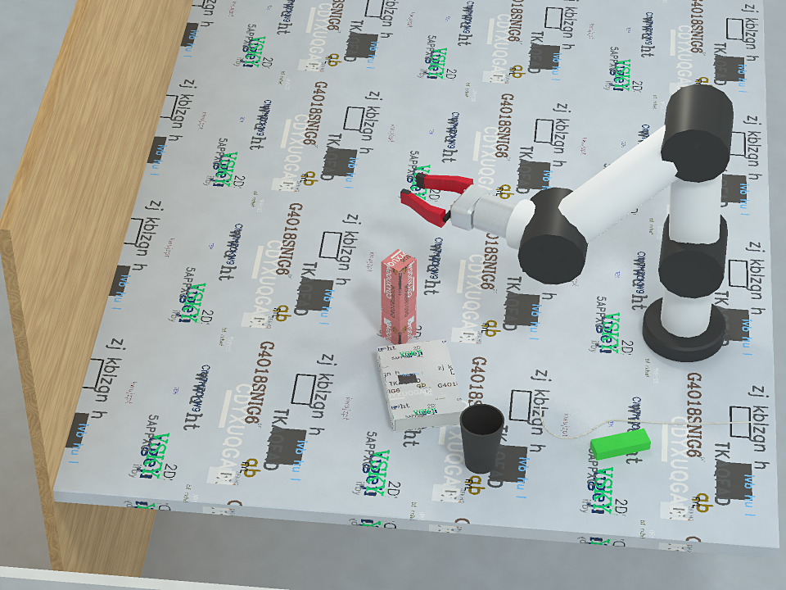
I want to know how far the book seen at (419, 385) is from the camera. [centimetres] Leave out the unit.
377

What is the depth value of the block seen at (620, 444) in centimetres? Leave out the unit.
369

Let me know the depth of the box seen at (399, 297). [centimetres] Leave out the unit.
380

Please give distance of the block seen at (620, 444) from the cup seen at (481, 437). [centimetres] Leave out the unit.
25

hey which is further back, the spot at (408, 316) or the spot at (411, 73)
spot at (411, 73)

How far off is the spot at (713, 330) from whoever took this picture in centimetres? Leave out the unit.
386

